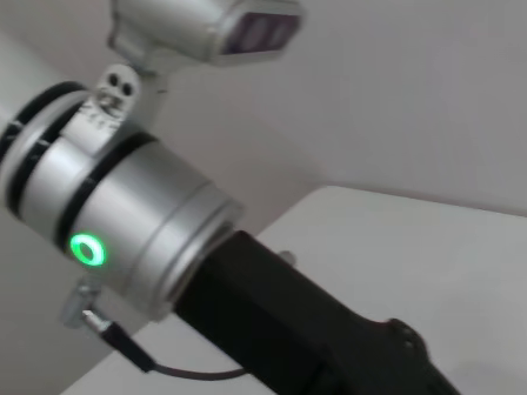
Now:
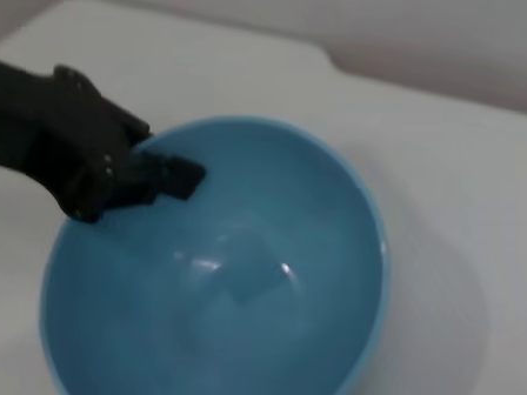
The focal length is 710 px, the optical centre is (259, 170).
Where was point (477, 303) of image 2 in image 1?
out of view
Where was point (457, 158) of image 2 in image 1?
out of view
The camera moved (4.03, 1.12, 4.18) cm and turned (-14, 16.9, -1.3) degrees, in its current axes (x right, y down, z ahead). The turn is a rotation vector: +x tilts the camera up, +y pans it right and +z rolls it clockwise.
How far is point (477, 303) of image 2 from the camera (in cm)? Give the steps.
Match in image 1: out of view, so can't triangulate
Depth by eye ~ 39.9 cm
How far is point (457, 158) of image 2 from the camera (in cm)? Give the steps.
Match in image 1: out of view, so can't triangulate
Depth by eye ~ 47.6 cm
